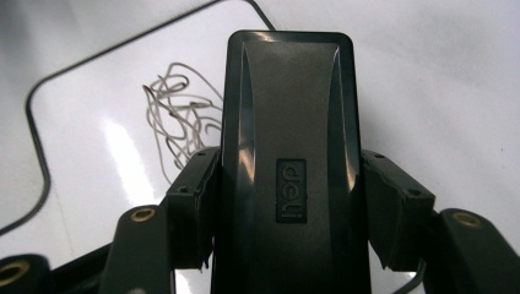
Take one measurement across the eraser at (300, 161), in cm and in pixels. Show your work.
True size ≈ 4.1 cm
Endpoints: (222, 161), (359, 161)
Size in the image = 359 - 222 = 137 px
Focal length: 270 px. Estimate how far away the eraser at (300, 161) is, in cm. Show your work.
Depth = focal length * true size / size in the image = 270 * 4.1 / 137 = 8.1 cm
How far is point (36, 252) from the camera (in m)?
0.14
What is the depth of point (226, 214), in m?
0.07
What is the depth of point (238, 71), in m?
0.09
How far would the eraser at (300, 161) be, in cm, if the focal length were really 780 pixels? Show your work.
Depth = focal length * true size / size in the image = 780 * 4.1 / 137 = 23.3 cm
